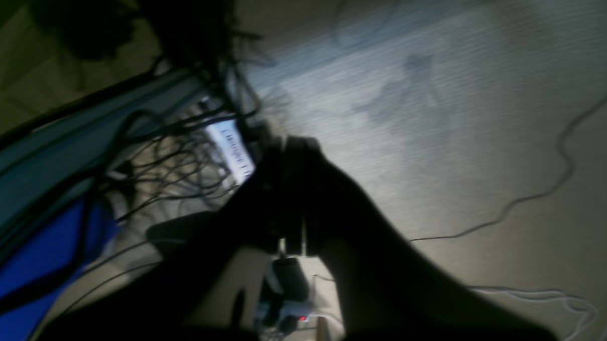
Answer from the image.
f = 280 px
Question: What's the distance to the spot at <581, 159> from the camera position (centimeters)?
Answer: About 58.2 cm from the camera.

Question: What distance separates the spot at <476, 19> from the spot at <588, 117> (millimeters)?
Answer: It comes to 311 mm.

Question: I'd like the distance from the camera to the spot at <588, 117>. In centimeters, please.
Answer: 53.9 cm, roughly.

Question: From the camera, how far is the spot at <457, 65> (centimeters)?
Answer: It's 50.8 cm away.

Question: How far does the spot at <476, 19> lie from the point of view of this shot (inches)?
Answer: Somewhere near 18.4 in.

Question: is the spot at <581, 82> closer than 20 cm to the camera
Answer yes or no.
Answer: No.

